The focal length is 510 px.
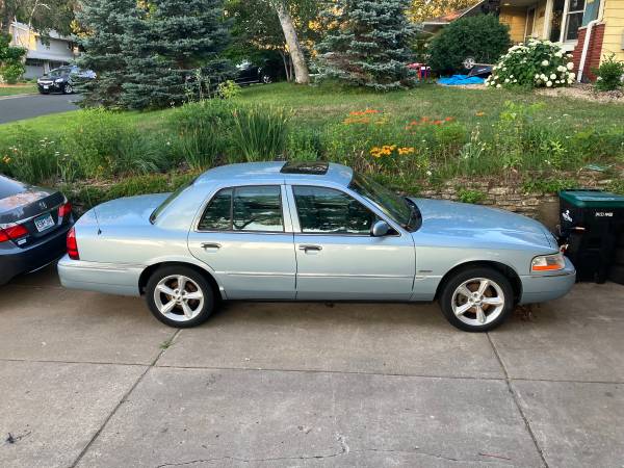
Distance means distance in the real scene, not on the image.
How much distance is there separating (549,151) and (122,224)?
17.7ft

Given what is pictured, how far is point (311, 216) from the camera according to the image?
4.43 meters

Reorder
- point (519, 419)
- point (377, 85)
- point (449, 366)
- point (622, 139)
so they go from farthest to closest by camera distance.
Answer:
point (377, 85) → point (622, 139) → point (449, 366) → point (519, 419)

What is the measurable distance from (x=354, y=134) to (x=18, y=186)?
4.20m

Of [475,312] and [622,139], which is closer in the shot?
[475,312]

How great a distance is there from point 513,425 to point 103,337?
11.1 ft

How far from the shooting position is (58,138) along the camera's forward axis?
8.04 m

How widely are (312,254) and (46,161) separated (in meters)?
5.06

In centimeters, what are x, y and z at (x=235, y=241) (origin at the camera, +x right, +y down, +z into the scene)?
(-66, 7, 441)

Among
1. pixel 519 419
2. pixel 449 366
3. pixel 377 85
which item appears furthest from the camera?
pixel 377 85

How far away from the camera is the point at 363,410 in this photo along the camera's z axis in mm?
3439

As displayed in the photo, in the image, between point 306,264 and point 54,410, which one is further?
point 306,264

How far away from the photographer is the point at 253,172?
4.76 meters

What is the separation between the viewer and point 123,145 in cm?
734

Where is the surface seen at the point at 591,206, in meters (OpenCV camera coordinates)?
(2.96, -0.29, 5.41)

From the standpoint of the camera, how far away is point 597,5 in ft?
46.2

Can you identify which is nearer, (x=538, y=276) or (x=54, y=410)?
(x=54, y=410)

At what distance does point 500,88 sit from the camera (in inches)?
541

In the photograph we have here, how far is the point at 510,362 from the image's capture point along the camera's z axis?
4016 millimetres

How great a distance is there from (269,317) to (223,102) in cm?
400

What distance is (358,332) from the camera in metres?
4.52

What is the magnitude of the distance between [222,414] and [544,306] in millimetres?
3342

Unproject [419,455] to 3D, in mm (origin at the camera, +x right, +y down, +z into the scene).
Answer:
(640, 1314, 3033)
